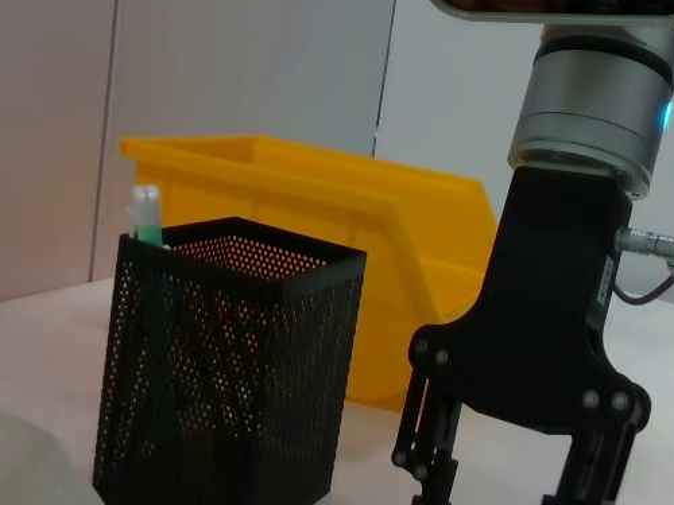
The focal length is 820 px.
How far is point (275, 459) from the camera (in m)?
0.316
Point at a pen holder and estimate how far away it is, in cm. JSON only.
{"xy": [235, 319], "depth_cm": 29.6}
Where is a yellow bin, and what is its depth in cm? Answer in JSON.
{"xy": [423, 225], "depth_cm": 56.4}
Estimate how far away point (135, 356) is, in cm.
31.4
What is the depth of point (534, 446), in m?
0.448
